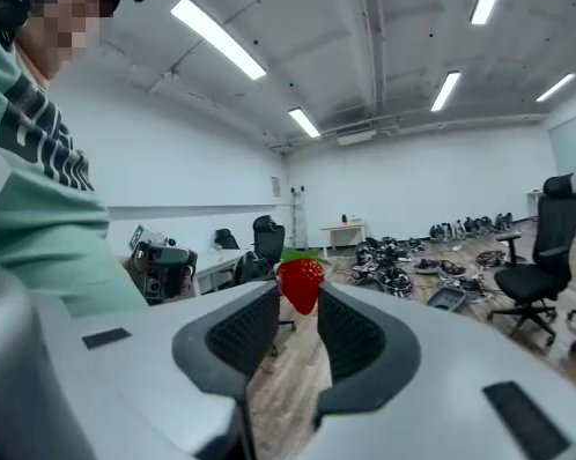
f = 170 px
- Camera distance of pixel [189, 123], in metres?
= 2.246
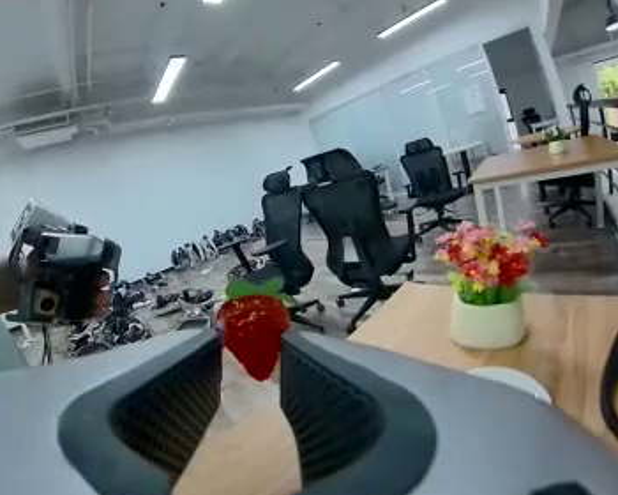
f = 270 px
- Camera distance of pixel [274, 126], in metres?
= 5.858
